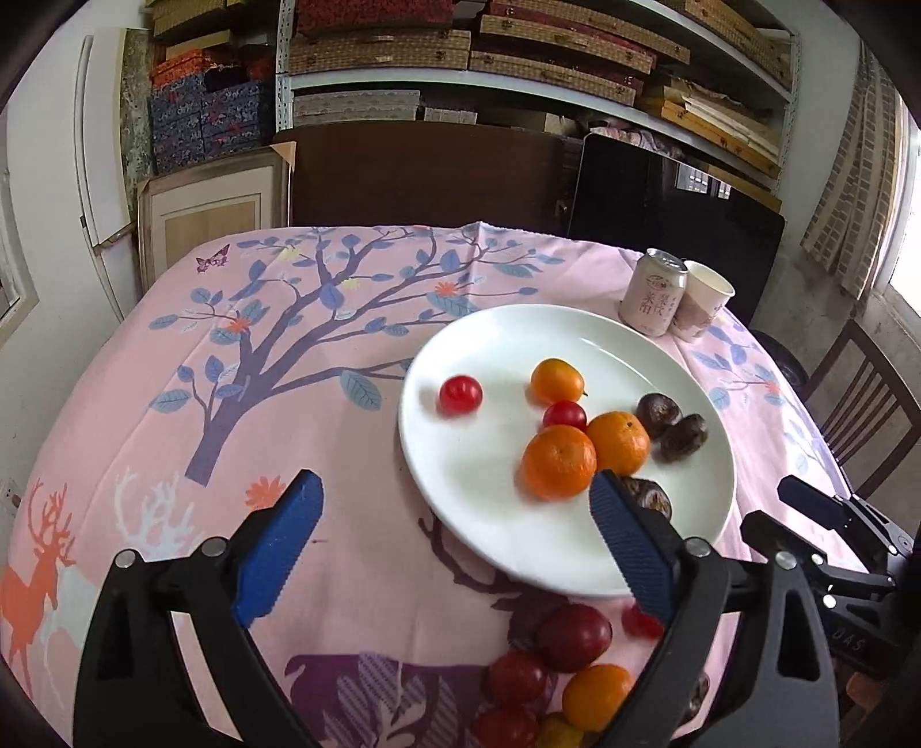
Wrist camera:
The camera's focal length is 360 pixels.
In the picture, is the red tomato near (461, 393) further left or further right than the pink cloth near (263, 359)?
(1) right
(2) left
1
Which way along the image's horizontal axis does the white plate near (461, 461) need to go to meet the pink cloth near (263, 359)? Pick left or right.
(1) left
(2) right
1
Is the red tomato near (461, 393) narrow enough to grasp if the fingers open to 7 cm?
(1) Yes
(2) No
1
